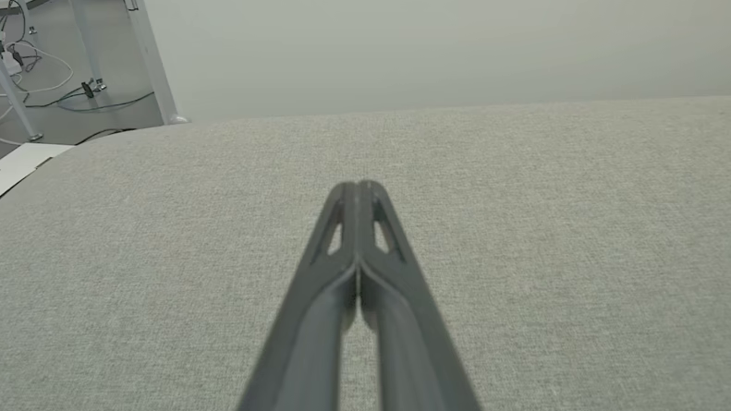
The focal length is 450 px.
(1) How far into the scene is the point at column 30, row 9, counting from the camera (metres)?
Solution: 2.400 metres
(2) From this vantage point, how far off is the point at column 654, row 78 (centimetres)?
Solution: 67.7 centimetres
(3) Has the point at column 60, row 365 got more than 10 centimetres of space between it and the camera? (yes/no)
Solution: yes
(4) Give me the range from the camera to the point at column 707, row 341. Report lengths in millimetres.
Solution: 241 millimetres
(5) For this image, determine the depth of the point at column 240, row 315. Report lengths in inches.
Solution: 10.5 inches
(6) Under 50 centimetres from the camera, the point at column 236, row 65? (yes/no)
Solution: no
